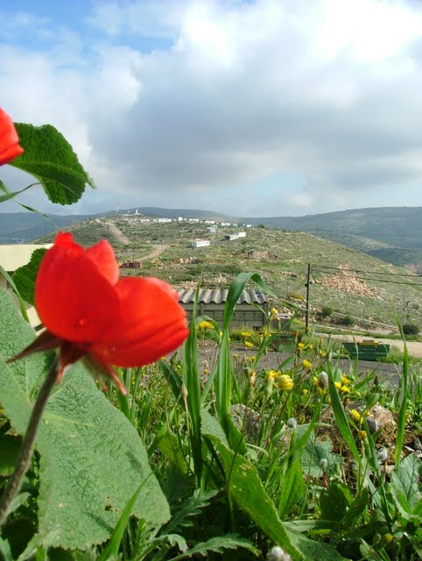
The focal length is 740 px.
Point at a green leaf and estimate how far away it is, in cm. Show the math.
Position in the image: (248, 486)
Edges: (202, 411), (295, 558)
Size in pixels = sqrt((295 - 202)**2 + (558 - 411)**2) = 174 px
True size ~ 14.0 cm
Distance = focal length * true size / size in pixels = 740 * 14.0 / 174 = 59.5 cm
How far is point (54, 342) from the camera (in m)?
0.489
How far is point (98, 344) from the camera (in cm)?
48.8
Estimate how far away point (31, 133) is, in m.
0.638
